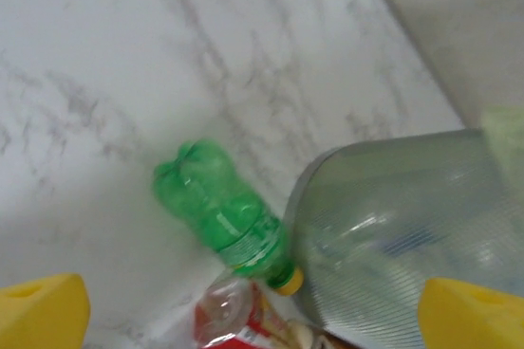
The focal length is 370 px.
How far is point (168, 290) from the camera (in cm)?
30.5
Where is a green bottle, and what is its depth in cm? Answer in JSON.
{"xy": [198, 186], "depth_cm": 26.2}
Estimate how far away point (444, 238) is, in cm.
24.4
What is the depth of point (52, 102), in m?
0.252
